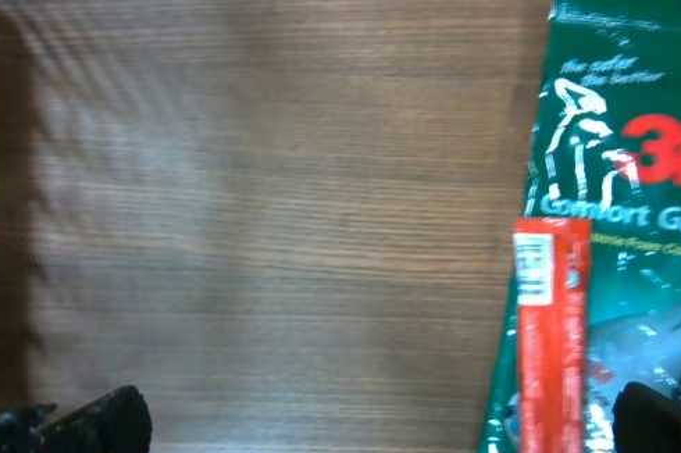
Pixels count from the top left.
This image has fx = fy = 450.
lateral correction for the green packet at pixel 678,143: right
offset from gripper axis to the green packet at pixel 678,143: 12.7 cm to the right and 2.9 cm up
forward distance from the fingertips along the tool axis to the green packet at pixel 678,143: 12.3 cm
